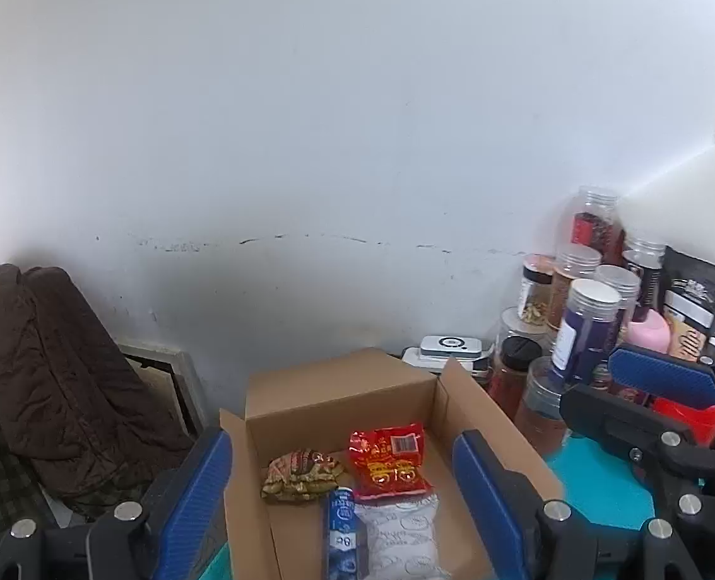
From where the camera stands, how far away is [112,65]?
22.71 inches

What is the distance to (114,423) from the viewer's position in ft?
2.176

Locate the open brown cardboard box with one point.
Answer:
(340, 382)

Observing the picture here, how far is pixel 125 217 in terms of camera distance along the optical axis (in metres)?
0.727

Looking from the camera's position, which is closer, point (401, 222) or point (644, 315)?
point (644, 315)

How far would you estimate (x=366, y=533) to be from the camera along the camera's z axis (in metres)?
0.334

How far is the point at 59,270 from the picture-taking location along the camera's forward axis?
64.1 cm

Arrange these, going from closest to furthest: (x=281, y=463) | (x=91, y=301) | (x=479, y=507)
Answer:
(x=479, y=507), (x=281, y=463), (x=91, y=301)

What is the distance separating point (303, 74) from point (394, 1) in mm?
178

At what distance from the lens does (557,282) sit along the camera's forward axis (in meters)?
0.437

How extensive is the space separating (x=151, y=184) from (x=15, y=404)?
49.0 centimetres

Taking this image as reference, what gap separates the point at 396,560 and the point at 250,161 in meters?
0.597

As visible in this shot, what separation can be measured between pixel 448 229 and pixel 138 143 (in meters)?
0.603

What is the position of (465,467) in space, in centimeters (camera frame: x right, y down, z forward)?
(3.2, 5.1, 10.2)

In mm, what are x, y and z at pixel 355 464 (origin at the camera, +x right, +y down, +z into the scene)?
(-1, 198, 408)

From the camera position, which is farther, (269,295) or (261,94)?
(269,295)

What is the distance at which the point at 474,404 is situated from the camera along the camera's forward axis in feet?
1.264

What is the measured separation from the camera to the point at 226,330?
2.544 ft
